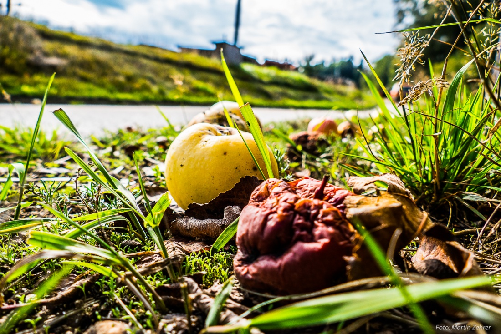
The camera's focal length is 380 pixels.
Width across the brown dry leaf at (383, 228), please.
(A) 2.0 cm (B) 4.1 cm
(B) 4.1 cm

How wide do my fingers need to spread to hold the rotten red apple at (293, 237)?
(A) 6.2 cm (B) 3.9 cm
(A) 6.2 cm

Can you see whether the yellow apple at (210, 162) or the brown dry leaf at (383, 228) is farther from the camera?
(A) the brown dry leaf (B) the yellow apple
(B) the yellow apple

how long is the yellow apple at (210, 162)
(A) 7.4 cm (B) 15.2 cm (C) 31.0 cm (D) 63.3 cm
(A) 7.4 cm

